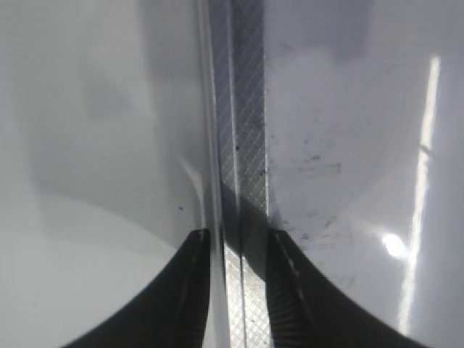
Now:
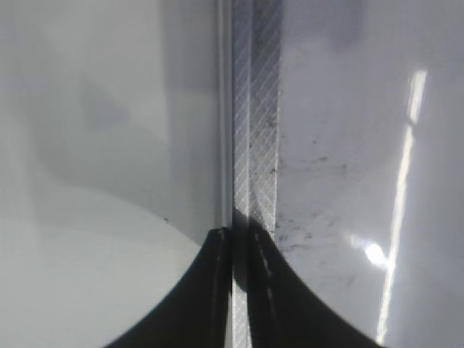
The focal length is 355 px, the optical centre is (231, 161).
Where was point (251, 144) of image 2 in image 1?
[238, 147]
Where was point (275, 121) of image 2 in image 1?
[262, 121]
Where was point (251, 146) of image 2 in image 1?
[238, 149]
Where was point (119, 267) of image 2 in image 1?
[113, 271]
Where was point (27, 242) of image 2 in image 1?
[19, 248]
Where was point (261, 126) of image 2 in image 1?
[248, 127]
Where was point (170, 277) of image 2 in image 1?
hidden
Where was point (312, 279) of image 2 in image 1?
hidden
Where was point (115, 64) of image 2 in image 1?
[99, 68]
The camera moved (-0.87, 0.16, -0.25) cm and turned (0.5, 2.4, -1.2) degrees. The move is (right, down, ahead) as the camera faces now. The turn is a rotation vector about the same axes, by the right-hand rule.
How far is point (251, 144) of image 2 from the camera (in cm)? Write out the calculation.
Match in image 1: (238, 147)
Lens distortion: small
With the camera's turn undone = (238, 147) rotated by (-0.5, -2.4, 1.2) degrees = (223, 150)
Disparity in x = 223 − 251 = -28 px
Pixels from centre = 223 − 231 = -8 px
Depth = (focal length × move right − pixels from centre × move ahead) ÷ disparity = (355 × (-0.87) − (-8) × (-0.25)) ÷ (-28) = (-308.85 − 2) ÷ (-28) = -310.85 ÷ (-28) = 11.1 cm
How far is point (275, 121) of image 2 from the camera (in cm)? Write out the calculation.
Match in image 1: (262, 121)
Lens distortion: small
With the camera's turn undone = (262, 121) rotated by (-0.5, -2.4, 1.2) degrees = (248, 125)
Disparity in x = 248 − 275 = -27 px
Pixels from centre = 248 − 231 = 17 px
Depth = (focal length × move right − pixels from centre × move ahead) ÷ disparity = (355 × (-0.87) − 17 × (-0.25)) ÷ (-27) = (-308.85 − (-4.25)) ÷ (-27) = -304.6 ÷ (-27) = 11.3 cm
